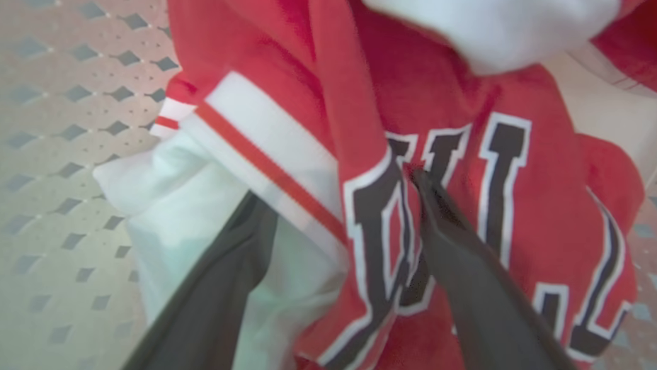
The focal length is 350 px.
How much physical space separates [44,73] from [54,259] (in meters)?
0.062

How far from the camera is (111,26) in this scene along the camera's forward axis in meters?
0.121

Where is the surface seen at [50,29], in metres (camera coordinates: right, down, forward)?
(-0.083, -0.047, 0.103)

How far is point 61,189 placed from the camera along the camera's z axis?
126 millimetres

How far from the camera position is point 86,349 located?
11.8 cm

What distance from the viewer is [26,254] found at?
0.380 ft

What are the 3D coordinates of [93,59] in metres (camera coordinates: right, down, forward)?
(-0.081, -0.043, 0.121)

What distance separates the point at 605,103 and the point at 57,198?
0.662ft

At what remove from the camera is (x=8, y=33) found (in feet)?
0.307

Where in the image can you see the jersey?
[515, 195]

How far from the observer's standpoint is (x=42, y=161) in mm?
117

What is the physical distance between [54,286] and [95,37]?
8.4 centimetres

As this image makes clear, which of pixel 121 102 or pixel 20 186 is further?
pixel 121 102

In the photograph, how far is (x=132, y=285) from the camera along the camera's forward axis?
0.463 feet

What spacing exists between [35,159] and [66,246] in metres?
0.032

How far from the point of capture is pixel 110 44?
0.407ft

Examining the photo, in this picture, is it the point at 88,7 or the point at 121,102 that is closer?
the point at 88,7
